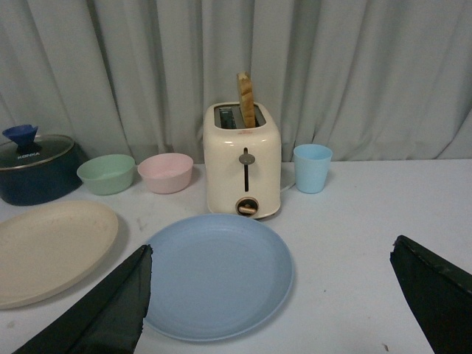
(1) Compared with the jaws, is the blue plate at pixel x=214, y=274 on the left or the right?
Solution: left
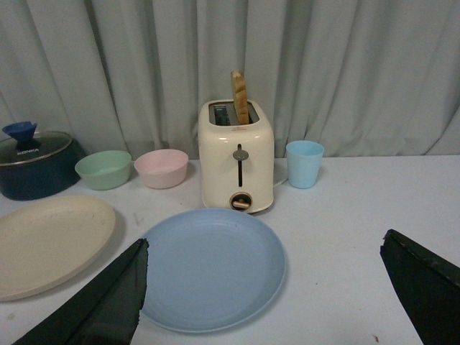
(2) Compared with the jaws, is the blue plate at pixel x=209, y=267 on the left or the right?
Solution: left
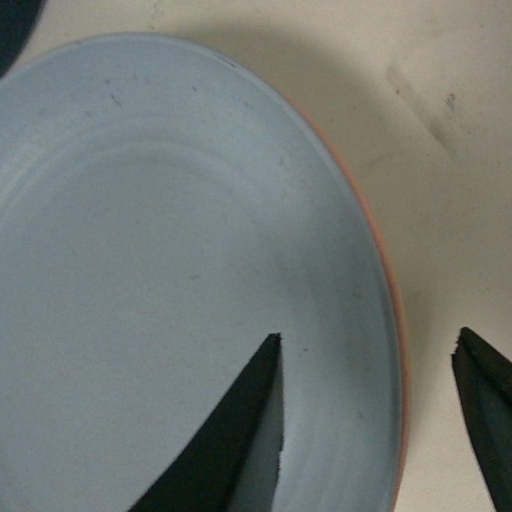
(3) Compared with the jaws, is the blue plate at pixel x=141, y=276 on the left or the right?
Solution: left
